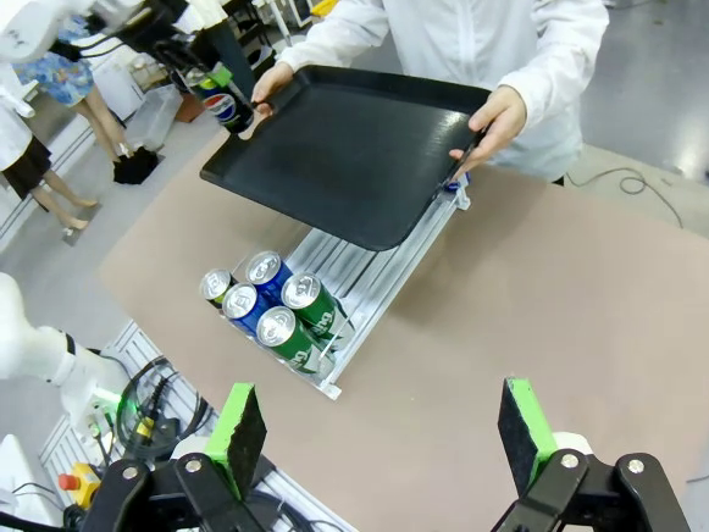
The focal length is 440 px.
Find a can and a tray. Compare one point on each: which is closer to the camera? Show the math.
Can: pixel (283, 333), depth ≈ 49.6 cm
Tray: pixel (348, 159), depth ≈ 60.6 cm
Compare the depths: 49.6 < 60.6
Answer: can
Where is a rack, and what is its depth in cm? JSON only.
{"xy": [364, 278], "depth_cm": 67.8}
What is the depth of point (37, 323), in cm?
226.6
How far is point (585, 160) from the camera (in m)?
1.84
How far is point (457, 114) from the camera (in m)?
0.60
